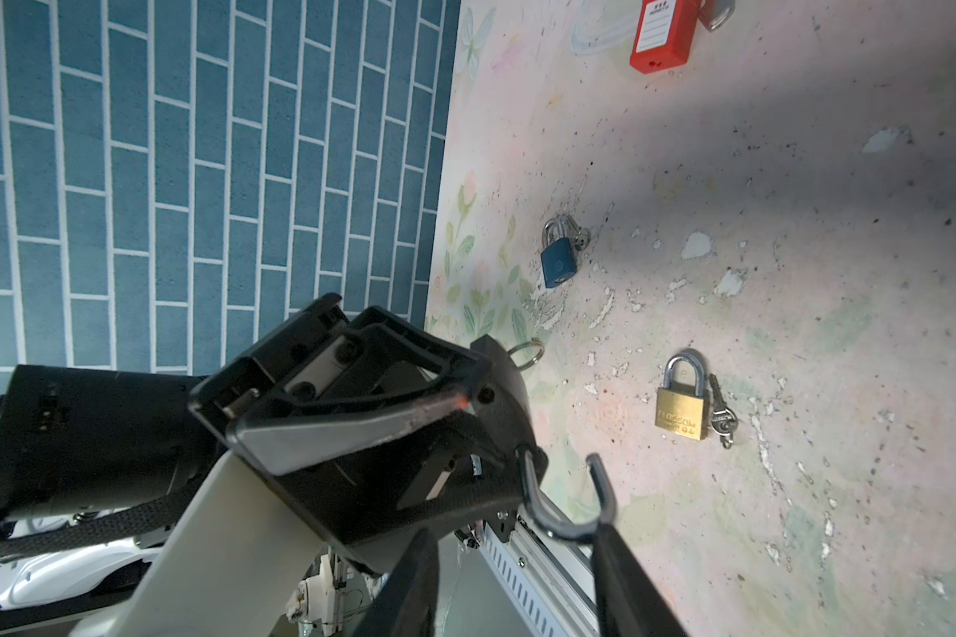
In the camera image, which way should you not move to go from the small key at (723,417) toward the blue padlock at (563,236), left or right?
right
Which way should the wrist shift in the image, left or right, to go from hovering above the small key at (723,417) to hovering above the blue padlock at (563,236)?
left
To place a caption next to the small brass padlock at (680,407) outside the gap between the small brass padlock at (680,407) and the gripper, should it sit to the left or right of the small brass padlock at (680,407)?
right
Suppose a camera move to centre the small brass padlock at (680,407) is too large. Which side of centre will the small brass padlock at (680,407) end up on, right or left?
left
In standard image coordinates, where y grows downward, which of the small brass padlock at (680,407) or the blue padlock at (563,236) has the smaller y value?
the blue padlock
